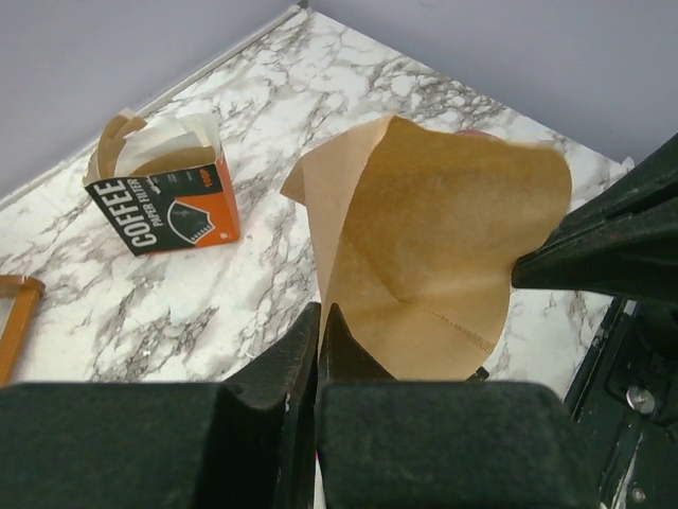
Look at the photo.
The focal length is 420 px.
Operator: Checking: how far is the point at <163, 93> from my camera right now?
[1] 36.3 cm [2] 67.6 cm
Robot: [2]
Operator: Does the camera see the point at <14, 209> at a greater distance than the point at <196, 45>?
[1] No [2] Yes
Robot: [1]
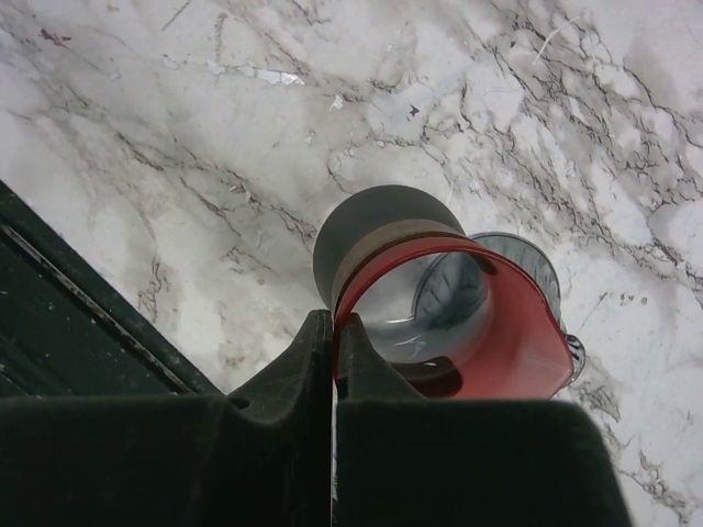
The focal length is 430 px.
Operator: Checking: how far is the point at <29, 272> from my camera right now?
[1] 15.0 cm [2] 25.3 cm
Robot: [2]
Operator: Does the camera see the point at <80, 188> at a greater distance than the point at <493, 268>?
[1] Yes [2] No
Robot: [1]
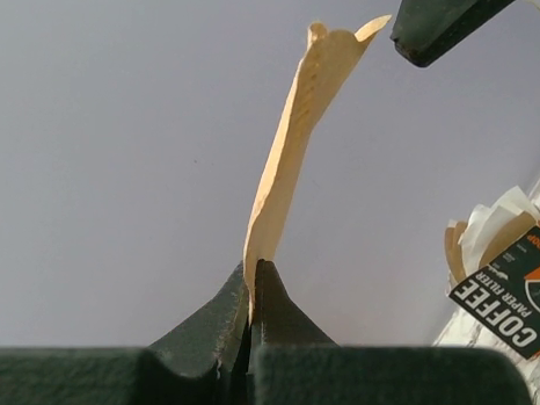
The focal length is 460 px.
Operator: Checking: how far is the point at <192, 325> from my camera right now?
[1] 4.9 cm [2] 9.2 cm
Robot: [2]
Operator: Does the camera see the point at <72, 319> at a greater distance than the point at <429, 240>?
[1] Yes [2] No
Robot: [2]
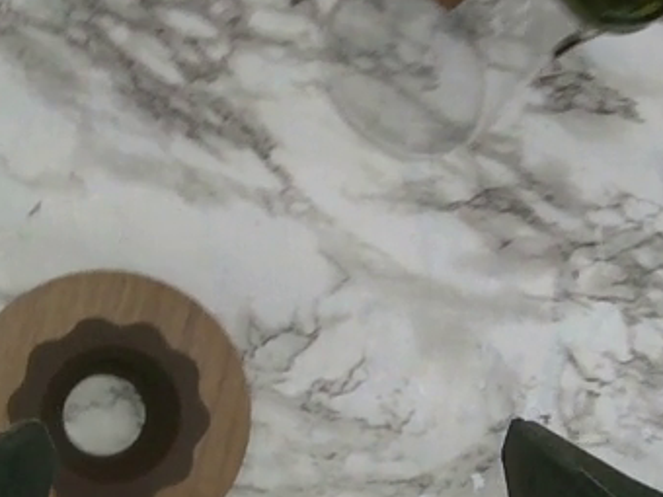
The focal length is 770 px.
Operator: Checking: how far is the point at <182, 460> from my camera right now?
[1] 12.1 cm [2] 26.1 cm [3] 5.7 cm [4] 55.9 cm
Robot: [2]
